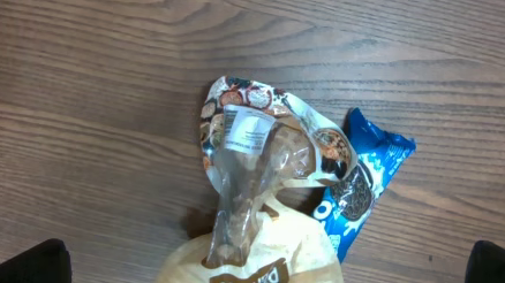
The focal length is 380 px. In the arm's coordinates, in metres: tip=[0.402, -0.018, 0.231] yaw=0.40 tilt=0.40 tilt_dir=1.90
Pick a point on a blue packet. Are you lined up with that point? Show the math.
Blue packet: at (384, 147)
Where the gripper would land: (252, 160)
Error right in the image ≈ 0.105 m
Error up in the image ≈ 0.010 m
Image right, in the arm's axes = (cos(yaw), sin(yaw)) = (cos(0.40), sin(0.40)) = (0.921, 0.389)
Image up, in the arm's axes = (-sin(yaw), cos(yaw)) = (-0.389, 0.921)
Move = error right × image right + error up × image up = 0.105 × (0.921, 0.389) + 0.010 × (-0.389, 0.921) = (0.093, 0.050) m
Target = tip + move = (0.402, -0.018) + (0.093, 0.050) = (0.495, 0.032) m
Length of the move = √(0.093² + 0.050²) = 0.106 m
Lined up (within 0.02 m)? 0.106 ≥ 0.02, so no
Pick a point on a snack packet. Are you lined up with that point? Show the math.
Snack packet: at (249, 282)
Where the gripper would land: (252, 160)
Error right in the image ≈ -0.001 m
Error up in the image ≈ -0.096 m
Image right, in the arm's axes = (cos(yaw), sin(yaw)) = (cos(0.40), sin(0.40)) = (0.921, 0.389)
Image up, in the arm's axes = (-sin(yaw), cos(yaw)) = (-0.389, 0.921)
Move = error right × image right + error up × image up = -0.001 × (0.921, 0.389) + (-0.096) × (-0.389, 0.921) = (0.036, -0.089) m
Target = tip + move = (0.402, -0.018) + (0.036, -0.089) = (0.438, -0.107) m
Length of the move = √(0.036² + (-0.089)²) = 0.096 m
Lined up (within 0.02 m)? 0.096 ≥ 0.02, so no
